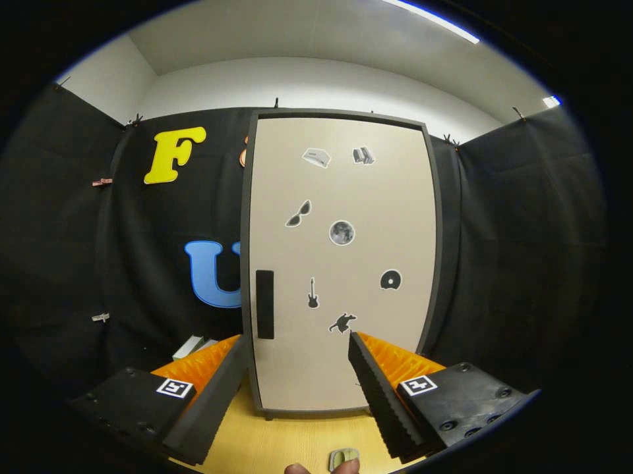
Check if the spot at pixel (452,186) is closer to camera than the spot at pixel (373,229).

no

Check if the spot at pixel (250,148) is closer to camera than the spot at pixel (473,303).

yes

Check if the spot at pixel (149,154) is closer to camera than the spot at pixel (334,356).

no

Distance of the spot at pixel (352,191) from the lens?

38.6 cm

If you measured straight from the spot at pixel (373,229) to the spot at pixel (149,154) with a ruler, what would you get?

107.7 cm

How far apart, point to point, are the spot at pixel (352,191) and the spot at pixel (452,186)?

95.1 cm

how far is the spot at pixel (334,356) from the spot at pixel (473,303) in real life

88.6 cm

